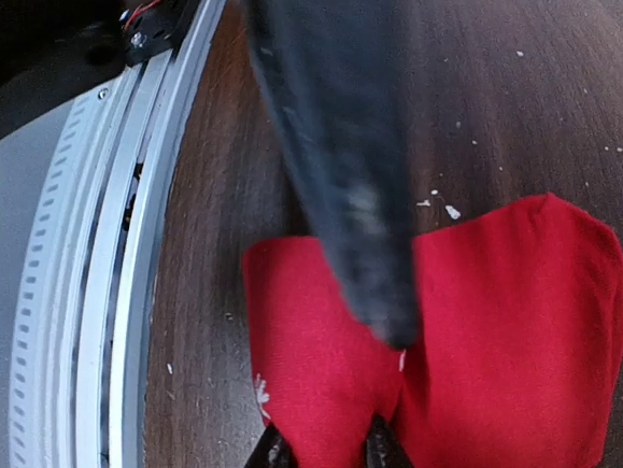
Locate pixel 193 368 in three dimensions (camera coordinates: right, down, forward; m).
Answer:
(-0.047, 0.053, 0.134)

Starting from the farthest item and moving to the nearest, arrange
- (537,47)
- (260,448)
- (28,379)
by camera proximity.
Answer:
(28,379) → (537,47) → (260,448)

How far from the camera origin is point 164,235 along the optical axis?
0.161 metres

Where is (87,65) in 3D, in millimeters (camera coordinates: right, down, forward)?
(-54, -40, 70)

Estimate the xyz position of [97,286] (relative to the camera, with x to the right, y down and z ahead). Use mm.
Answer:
(-113, 27, 169)

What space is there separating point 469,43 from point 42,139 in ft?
1.071

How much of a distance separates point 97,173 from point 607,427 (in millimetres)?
272

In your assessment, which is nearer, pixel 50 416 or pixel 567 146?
pixel 567 146

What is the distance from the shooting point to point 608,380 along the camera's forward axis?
0.071 m

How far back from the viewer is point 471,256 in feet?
0.322

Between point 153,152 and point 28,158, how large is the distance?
18.5cm

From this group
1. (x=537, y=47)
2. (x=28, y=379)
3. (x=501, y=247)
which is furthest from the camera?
(x=28, y=379)

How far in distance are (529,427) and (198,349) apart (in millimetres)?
118

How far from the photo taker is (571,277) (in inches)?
3.28

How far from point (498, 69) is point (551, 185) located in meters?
0.055

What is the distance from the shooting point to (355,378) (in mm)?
79

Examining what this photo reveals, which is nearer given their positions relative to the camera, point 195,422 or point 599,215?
point 599,215

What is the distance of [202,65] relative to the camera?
195 millimetres

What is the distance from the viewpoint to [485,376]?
8.4 cm

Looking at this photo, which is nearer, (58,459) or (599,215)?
(599,215)

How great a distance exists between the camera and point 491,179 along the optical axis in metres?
0.115

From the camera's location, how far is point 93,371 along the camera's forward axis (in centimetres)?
15.3

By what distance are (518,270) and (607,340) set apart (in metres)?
0.034
